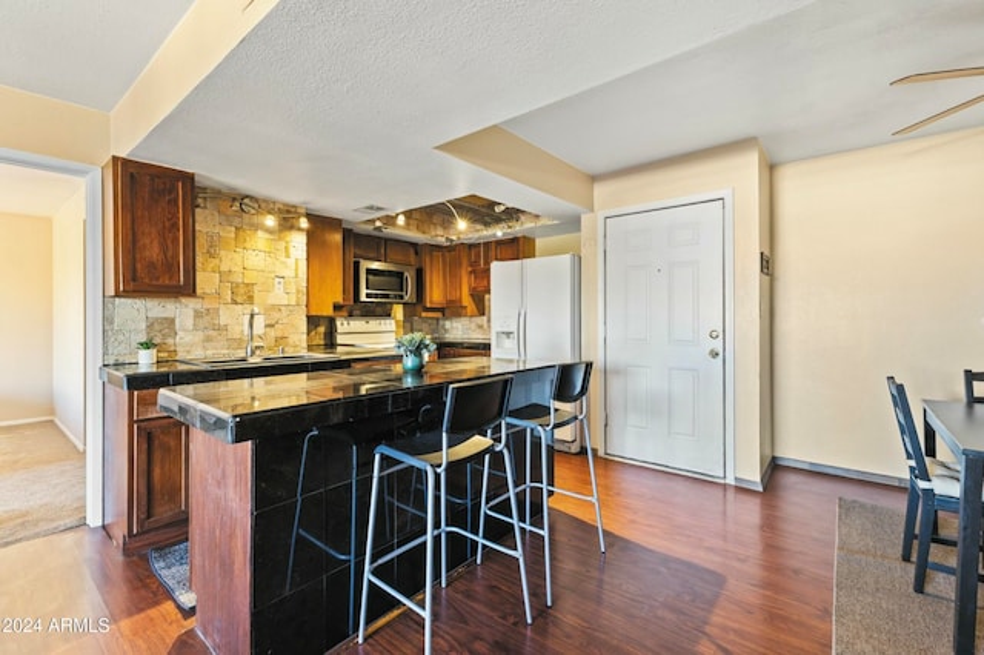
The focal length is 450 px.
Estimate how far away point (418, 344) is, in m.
2.316
